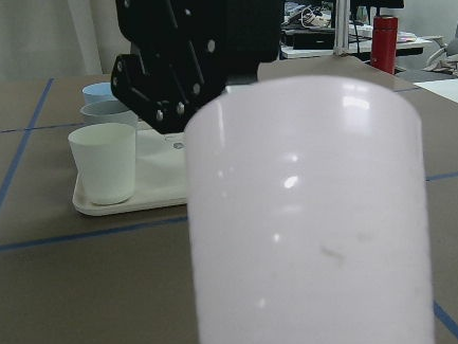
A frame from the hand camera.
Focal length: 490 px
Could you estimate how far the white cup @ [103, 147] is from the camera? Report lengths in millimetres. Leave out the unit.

555

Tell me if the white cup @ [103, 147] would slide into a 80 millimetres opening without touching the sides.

Yes

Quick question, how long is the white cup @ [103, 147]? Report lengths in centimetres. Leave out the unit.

10.1

